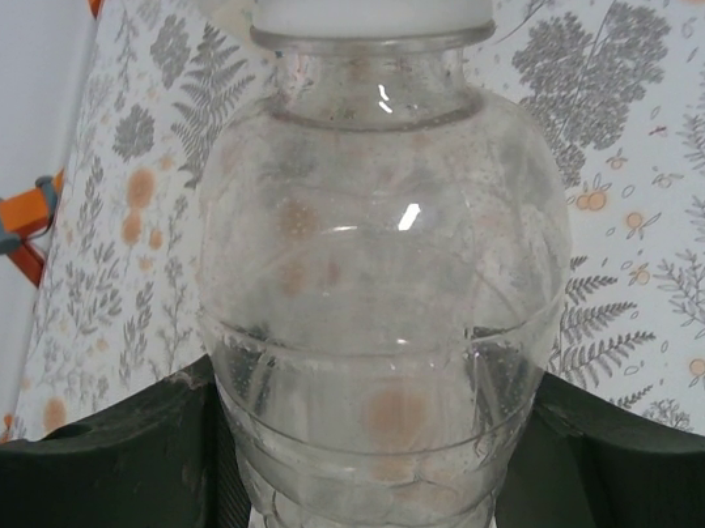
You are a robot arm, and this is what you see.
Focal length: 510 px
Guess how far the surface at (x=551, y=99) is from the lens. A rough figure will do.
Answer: About 0.33 meters.
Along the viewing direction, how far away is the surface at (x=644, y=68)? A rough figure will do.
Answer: About 0.30 meters.
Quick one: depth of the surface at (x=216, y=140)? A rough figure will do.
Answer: About 0.46 meters.
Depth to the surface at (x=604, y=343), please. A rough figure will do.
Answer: About 0.30 meters.
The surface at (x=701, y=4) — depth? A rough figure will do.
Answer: About 0.29 meters.
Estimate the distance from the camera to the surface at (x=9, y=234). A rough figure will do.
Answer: About 0.58 meters.
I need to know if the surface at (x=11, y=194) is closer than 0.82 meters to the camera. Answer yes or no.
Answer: Yes.
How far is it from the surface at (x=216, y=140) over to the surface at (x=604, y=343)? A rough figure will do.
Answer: About 0.36 meters.
